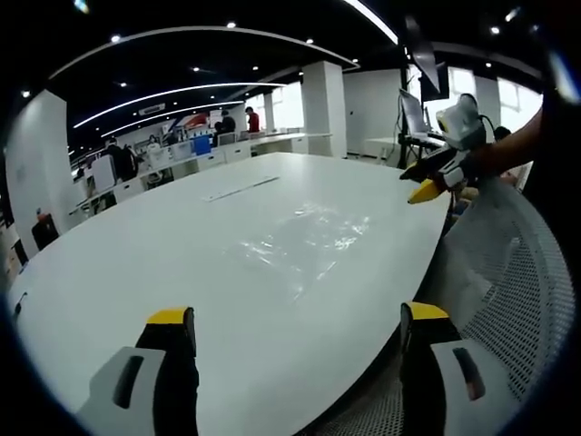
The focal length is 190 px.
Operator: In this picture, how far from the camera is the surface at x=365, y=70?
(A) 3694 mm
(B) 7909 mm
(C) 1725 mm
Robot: A
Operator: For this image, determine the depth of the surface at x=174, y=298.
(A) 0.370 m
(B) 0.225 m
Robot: B
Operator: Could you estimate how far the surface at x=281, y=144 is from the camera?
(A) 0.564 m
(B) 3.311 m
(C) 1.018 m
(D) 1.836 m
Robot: B
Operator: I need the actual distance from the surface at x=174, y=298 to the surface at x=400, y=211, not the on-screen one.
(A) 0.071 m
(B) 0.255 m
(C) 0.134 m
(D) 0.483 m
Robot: D
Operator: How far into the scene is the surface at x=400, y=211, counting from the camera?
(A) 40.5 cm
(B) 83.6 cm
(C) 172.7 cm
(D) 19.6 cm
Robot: A
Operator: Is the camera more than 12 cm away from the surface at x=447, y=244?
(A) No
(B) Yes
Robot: B
